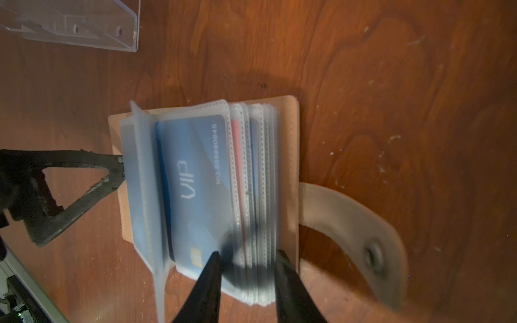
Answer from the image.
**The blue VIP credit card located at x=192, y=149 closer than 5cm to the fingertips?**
Nope.

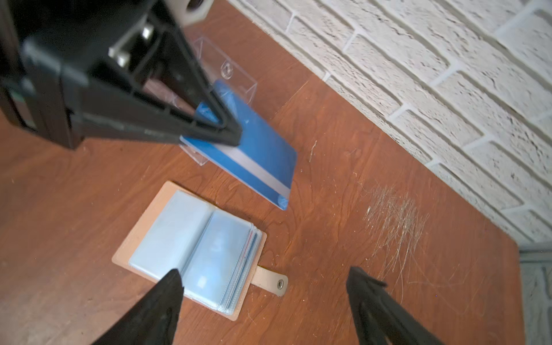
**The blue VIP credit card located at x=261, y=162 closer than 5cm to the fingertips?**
Nope.

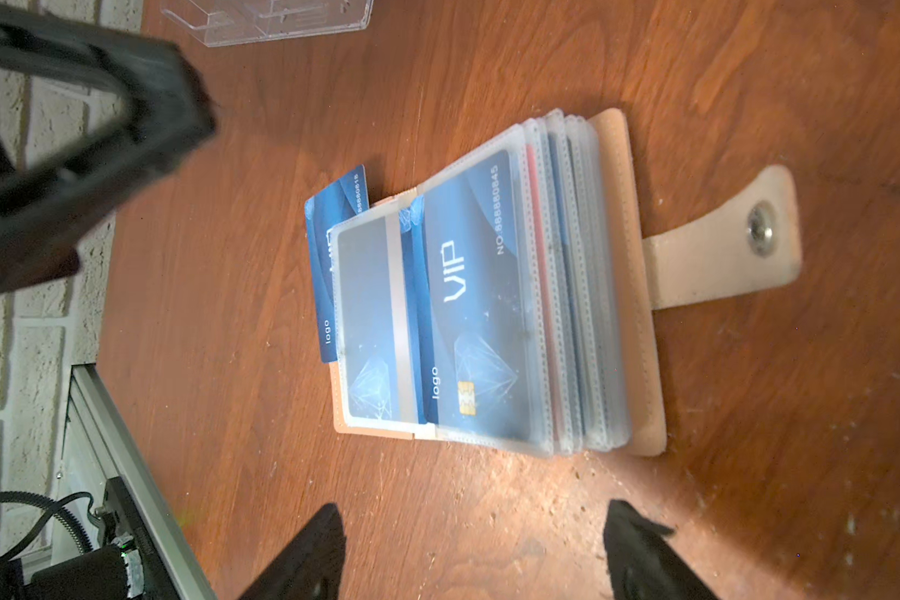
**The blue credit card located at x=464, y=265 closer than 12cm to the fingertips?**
Yep.

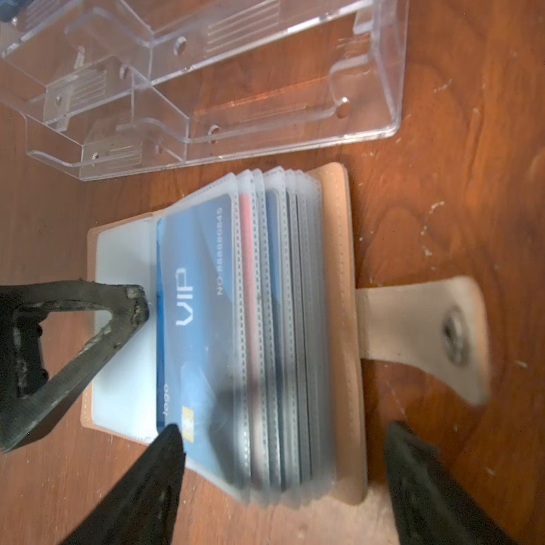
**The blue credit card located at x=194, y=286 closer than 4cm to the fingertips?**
Nope.

